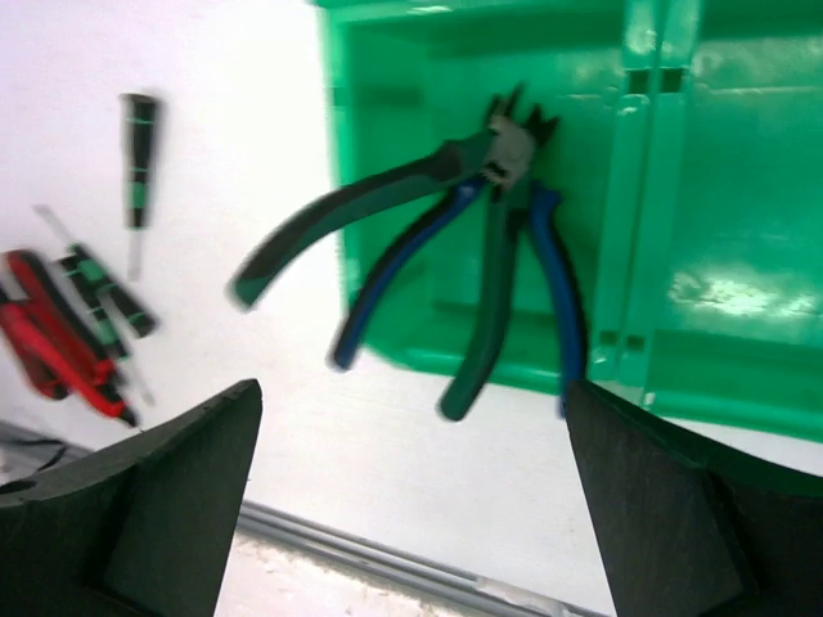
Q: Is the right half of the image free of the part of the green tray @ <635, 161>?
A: no
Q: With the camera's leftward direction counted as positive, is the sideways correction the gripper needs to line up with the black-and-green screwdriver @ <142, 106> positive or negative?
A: positive
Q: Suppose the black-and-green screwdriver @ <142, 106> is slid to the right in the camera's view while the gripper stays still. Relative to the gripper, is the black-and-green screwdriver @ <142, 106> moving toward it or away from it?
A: toward it
